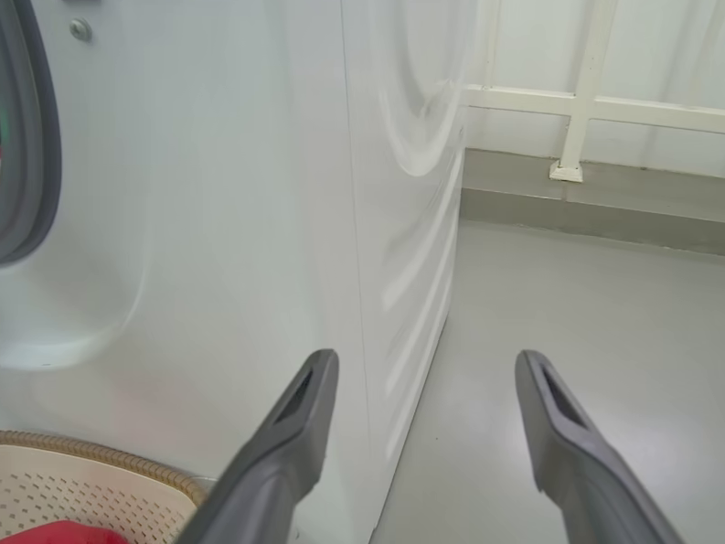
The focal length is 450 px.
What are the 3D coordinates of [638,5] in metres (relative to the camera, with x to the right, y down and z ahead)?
(0.508, -0.494, 0.782)

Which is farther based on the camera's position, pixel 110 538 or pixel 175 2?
pixel 110 538

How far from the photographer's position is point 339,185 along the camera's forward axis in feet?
0.647

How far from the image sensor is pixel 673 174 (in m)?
0.923

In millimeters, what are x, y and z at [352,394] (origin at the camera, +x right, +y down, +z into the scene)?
(-7, 75, 271)

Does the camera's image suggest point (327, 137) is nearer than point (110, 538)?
Yes

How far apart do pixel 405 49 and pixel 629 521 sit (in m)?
0.248

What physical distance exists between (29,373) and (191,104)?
0.281 meters

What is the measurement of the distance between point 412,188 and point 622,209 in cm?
68.4

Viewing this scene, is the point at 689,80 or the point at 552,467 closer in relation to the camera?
the point at 552,467

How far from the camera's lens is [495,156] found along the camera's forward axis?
3.272 feet

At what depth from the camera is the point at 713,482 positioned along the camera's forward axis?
17.41 inches

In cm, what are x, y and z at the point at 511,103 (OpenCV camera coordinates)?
(29.1, -33.1, 86.3)

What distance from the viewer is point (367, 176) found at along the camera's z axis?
229mm

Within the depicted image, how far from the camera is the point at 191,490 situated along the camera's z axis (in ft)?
1.097

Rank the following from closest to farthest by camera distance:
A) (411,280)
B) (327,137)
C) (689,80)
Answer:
(327,137)
(411,280)
(689,80)

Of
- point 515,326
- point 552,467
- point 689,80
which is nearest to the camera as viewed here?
point 552,467

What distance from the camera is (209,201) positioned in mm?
187

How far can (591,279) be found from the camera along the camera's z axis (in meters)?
0.762

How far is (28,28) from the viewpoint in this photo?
196 mm

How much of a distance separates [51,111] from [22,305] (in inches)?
6.75

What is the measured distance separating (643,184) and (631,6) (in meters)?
0.338

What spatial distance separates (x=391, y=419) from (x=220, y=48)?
1.089 feet
